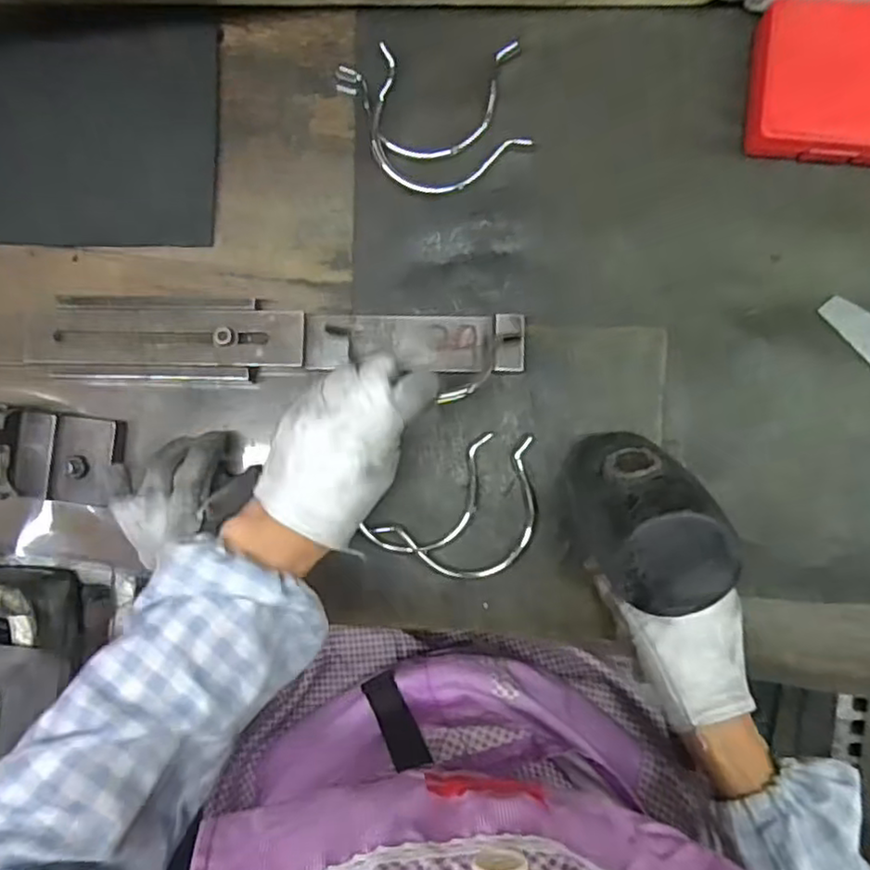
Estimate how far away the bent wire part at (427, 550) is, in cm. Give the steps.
Opposite edges: (382, 550), (533, 434)
Real span ≈ 13.1 cm
Apparent span = √((533 - 382)² + (550 - 434)²) = 190 px
Focal length ≈ 670 px
Depth = focal length · real span / apparent span = 670 · 13.1 / 190 = 46.2 cm
